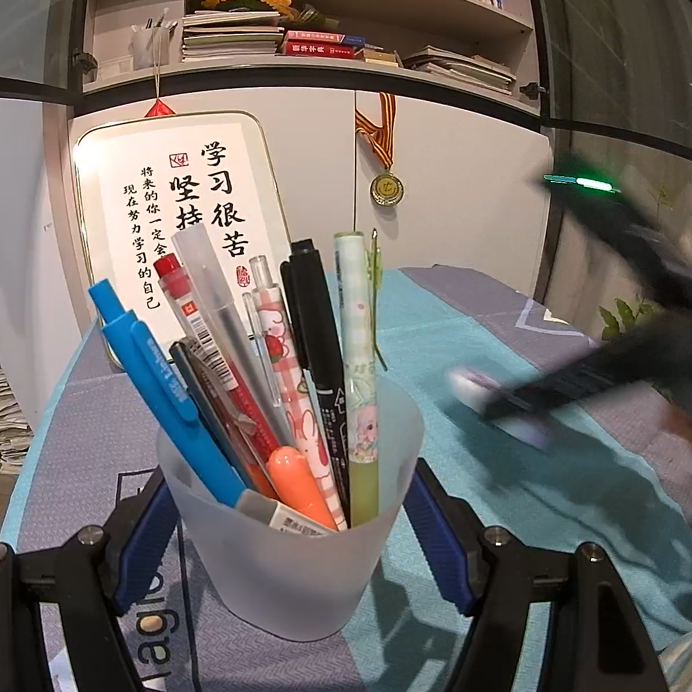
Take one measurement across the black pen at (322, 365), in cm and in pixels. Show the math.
True size: about 7.8 cm
Edge pixels: (296, 242), (349, 491)
Apparent size = sqrt((349 - 296)^2 + (491 - 242)^2) = 255 px
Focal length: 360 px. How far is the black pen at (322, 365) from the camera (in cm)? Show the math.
Distance = focal length * true size / apparent size = 360 * 7.8 / 255 = 11.0 cm
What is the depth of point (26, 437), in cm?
74.8
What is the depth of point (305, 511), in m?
0.100
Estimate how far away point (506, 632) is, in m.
0.045
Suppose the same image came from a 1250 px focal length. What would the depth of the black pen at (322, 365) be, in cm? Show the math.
Distance = focal length * true size / apparent size = 1250 * 7.8 / 255 = 38.2 cm
